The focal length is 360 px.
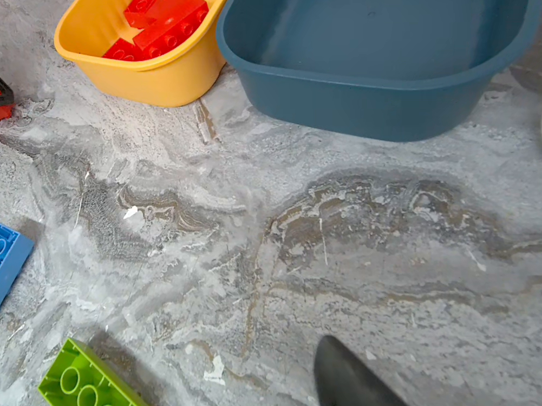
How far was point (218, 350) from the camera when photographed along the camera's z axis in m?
0.228

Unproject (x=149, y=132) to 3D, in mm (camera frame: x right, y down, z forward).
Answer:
(-107, -58, 308)

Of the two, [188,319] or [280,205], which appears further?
[280,205]

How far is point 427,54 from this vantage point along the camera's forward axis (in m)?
0.292

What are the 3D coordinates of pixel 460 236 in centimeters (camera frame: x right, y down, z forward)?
(9.6, 1.4, 24.2)

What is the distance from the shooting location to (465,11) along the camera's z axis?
0.997 feet

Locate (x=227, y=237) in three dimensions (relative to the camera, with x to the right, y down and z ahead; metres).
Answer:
(-0.031, 0.022, 0.258)

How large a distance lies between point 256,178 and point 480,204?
124 millimetres

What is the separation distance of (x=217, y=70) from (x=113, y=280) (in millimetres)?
177

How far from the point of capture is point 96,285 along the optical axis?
25.4cm

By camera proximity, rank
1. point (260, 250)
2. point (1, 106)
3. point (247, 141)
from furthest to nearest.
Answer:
point (1, 106)
point (247, 141)
point (260, 250)

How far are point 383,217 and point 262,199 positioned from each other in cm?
7.2

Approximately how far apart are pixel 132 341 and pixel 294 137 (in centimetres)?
17.6

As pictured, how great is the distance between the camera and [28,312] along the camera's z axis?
25.1cm

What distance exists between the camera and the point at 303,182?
0.879ft

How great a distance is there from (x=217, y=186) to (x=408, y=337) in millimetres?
137

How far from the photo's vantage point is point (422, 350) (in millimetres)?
220

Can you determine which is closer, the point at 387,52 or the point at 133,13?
the point at 387,52

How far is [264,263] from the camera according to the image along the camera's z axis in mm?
247

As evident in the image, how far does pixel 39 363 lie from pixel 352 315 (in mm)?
206

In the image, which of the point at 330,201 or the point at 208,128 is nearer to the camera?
the point at 330,201

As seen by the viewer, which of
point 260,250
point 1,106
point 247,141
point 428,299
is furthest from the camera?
point 1,106

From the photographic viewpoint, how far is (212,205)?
0.884 ft
